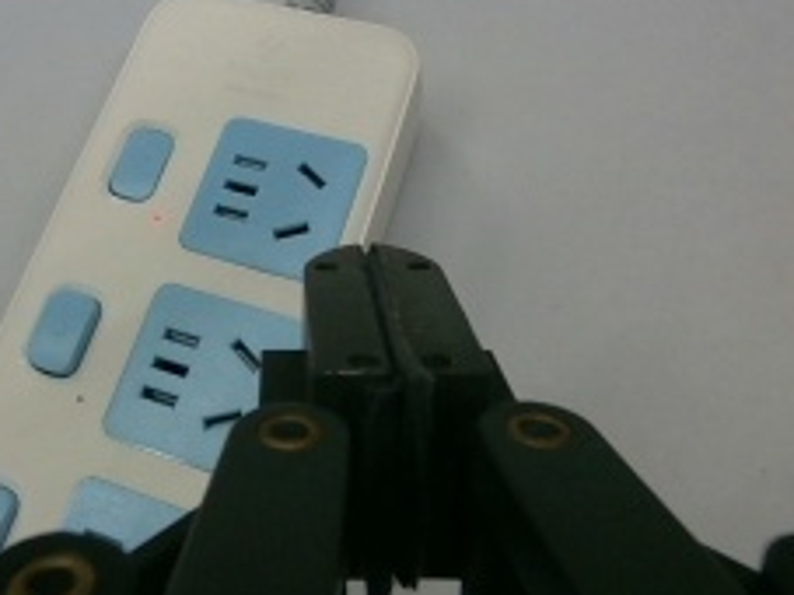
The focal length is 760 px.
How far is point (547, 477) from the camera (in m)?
0.066
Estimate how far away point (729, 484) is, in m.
0.163
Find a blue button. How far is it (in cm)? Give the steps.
Pixel: (61, 327)
Edges: (45, 373), (79, 292)
Size in the image = sqrt((79 - 45)^2 + (373 - 292)^2) = 88 px
Actual size ≈ 1.8 cm
Depth = focal length * actual size / size in the image = 760 * 1.8 / 88 = 15.5 cm
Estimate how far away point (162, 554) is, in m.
0.064
